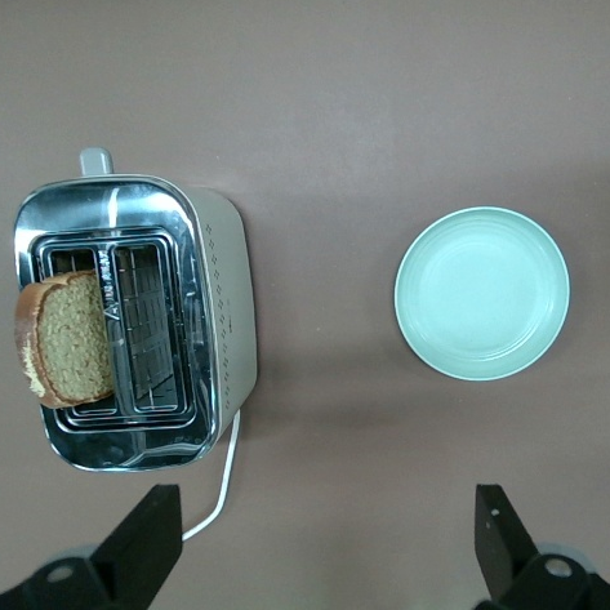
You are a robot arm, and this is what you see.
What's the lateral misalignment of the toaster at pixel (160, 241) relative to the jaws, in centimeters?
15.0 cm left
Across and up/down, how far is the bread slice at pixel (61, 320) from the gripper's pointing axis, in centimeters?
22.2 cm left, then 3.2 cm up
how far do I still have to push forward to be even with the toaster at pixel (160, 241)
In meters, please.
approx. 0.242 m
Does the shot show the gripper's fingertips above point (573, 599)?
yes
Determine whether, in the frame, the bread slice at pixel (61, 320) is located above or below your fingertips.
above
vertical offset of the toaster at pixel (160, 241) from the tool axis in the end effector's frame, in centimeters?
9.3 cm up
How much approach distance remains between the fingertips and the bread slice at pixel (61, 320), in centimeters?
approx. 22.3 cm
